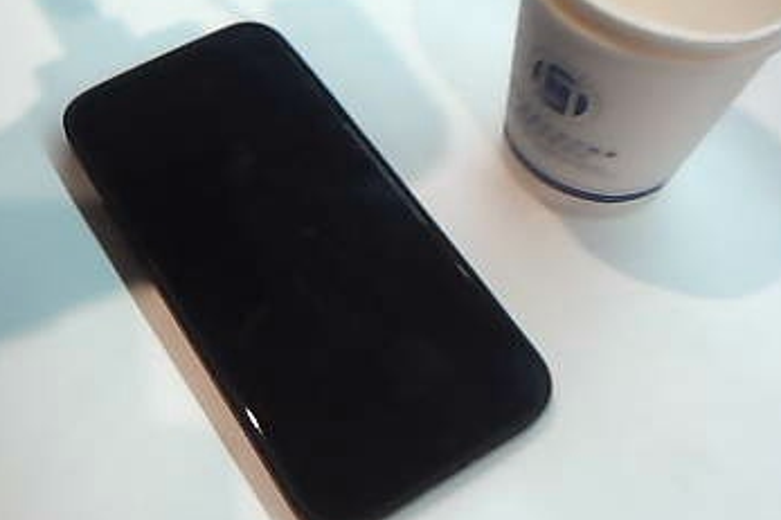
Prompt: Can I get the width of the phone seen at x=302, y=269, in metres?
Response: 0.088 m wide.

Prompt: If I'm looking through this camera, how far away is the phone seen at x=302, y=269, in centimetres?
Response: 30.0 cm from the camera.

